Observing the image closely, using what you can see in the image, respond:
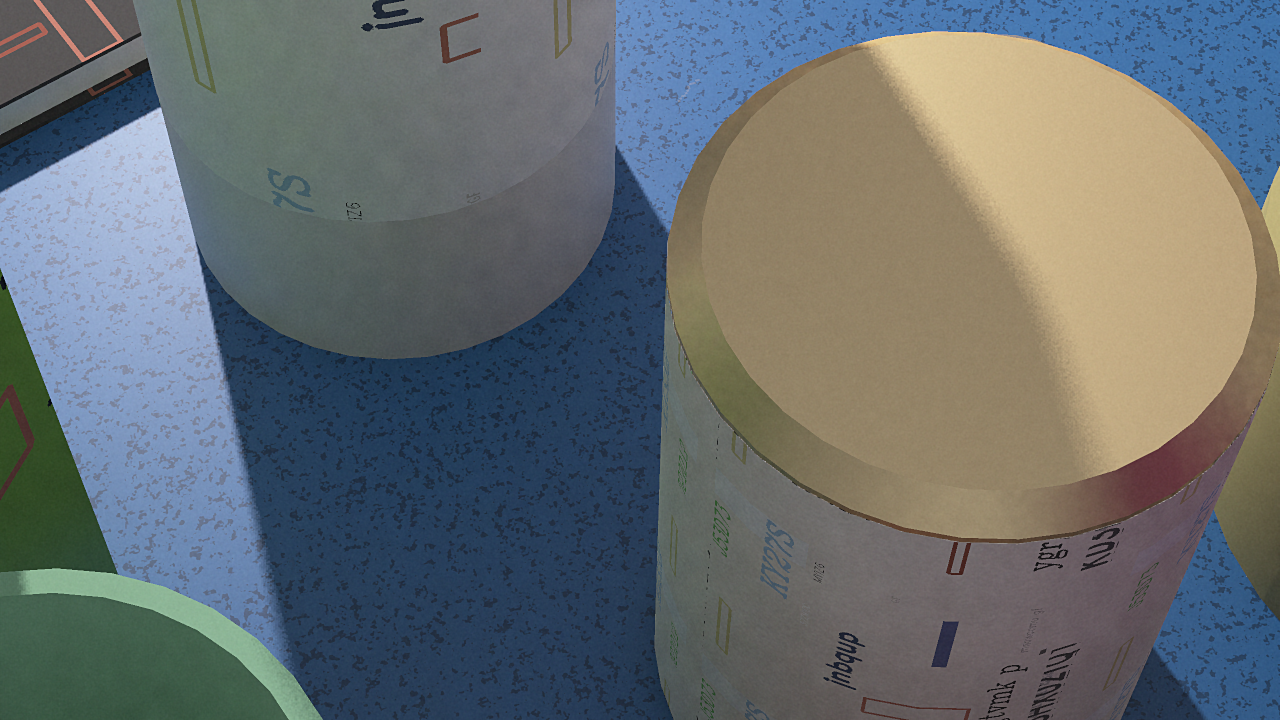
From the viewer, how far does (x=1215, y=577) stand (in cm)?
38.3

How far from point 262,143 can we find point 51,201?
7.9cm

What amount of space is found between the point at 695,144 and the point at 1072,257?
155 millimetres

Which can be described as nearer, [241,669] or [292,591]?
[241,669]

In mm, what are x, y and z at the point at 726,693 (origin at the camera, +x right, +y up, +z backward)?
(12, -46, -331)

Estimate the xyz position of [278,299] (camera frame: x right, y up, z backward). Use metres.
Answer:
(-0.060, 0.010, -0.397)

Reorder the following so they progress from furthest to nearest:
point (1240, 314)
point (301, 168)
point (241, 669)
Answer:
point (301, 168), point (1240, 314), point (241, 669)

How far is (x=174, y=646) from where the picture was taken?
0.264 meters

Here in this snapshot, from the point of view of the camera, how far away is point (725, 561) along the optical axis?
30.2 centimetres

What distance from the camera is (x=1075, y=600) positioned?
0.284 meters

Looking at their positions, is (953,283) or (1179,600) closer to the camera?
(953,283)

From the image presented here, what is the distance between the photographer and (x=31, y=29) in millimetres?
428

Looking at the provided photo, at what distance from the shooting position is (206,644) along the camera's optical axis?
0.260 meters

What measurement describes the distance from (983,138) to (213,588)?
0.510ft

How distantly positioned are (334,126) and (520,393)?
6.9 centimetres

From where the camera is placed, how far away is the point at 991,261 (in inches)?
11.10

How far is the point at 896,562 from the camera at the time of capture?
27.4 centimetres
